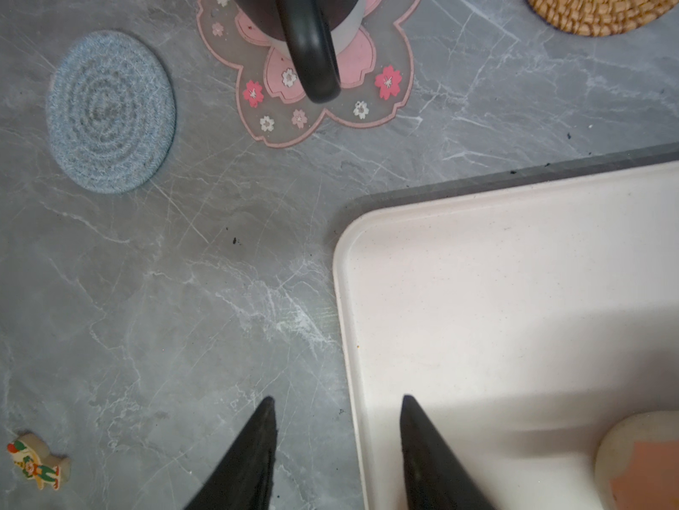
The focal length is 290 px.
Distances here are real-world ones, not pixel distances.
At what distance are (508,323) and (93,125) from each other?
1.052 ft

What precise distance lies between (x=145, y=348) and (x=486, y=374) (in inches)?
10.05

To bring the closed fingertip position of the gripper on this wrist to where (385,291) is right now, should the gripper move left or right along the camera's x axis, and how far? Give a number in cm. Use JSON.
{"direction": "right", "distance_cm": 3.3}

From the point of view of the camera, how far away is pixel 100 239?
224 millimetres

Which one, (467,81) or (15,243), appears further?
(15,243)

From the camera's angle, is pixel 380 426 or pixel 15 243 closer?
pixel 380 426

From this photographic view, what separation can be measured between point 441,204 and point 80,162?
0.263m

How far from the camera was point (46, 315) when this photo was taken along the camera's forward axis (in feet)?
0.785

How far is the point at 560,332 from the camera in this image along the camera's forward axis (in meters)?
0.182

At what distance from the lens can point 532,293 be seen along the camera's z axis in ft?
0.597

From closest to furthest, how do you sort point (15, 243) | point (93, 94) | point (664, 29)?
point (664, 29), point (93, 94), point (15, 243)

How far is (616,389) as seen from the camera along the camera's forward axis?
0.181 m

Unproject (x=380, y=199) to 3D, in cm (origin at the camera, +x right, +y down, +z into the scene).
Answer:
(2.7, -3.5, 19.1)

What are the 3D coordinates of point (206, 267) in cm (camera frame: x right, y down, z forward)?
(-10.0, 0.9, 21.4)

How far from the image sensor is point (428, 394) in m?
0.198

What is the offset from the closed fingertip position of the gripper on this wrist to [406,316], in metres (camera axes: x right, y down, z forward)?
(0.046, -0.011, 0.100)

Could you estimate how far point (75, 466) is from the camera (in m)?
0.251

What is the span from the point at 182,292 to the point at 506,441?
9.87 inches

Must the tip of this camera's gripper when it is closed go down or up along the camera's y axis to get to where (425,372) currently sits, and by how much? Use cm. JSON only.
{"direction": "down", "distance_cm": 2.5}

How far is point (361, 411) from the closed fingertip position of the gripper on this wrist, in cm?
12.2

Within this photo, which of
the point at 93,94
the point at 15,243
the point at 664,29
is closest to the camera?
the point at 664,29

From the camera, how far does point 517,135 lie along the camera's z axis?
0.578 feet

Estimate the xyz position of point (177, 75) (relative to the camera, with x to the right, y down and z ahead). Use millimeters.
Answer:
(-116, -120, 202)

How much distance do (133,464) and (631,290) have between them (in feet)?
1.261

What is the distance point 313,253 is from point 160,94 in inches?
5.95

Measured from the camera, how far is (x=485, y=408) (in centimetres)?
19.4

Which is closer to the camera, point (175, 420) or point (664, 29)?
point (664, 29)
